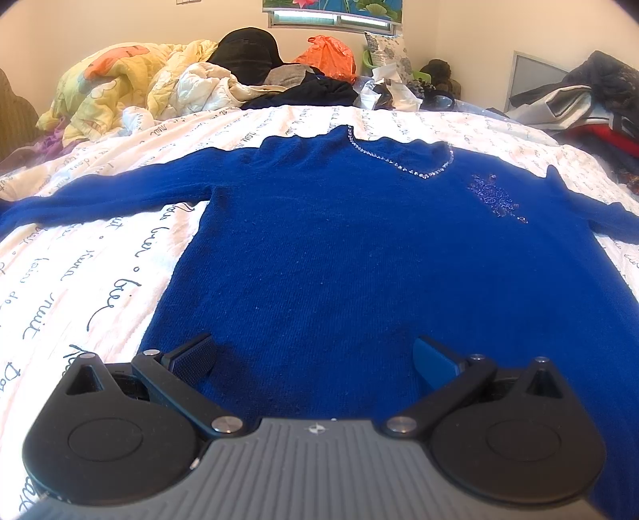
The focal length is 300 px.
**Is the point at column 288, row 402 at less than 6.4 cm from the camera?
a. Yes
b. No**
b

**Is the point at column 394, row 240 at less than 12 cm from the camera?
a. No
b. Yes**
a

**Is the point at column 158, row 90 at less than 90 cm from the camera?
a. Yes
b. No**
a

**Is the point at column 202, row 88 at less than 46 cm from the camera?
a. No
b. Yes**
a

